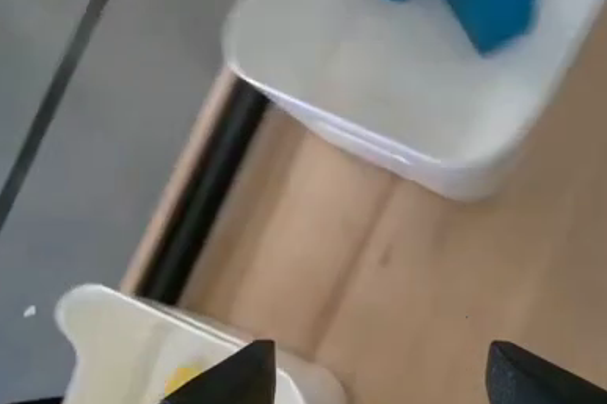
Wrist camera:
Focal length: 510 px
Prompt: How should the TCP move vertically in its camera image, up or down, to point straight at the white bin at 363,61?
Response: Up.

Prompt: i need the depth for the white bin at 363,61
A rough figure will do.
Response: 291 millimeters.

